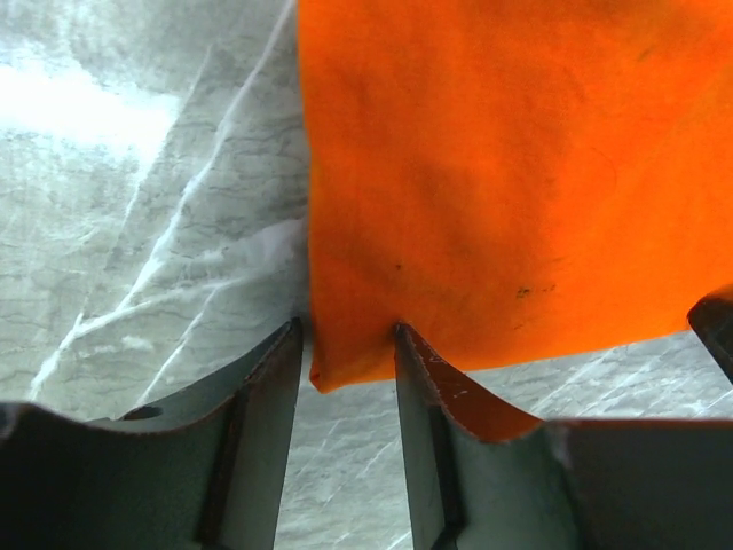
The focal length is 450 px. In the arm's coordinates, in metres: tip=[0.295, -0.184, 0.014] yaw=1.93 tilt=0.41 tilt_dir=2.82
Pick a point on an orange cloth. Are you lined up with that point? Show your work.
Orange cloth: pixel (522, 169)
Spot straight below the gripper: (347, 331)
Error right in the picture ≈ 0.049 m
Error up in the picture ≈ 0.054 m
Picture right, in the arm's axes = (cos(yaw), sin(yaw)) = (cos(1.93), sin(1.93)) = (-0.352, 0.936)
Picture up, in the arm's axes = (-sin(yaw), cos(yaw)) = (-0.936, -0.352)
Move = error right × picture right + error up × picture up = 0.049 × (-0.352, 0.936) + 0.054 × (-0.936, -0.352) = (-0.068, 0.027) m
New position = tip + move = (0.295, -0.184) + (-0.068, 0.027) = (0.227, -0.157) m
Distance to move = √((-0.068)² + 0.027²) = 0.073 m
Lined up (within 0.02 m)? 0.073 ≥ 0.02, so no
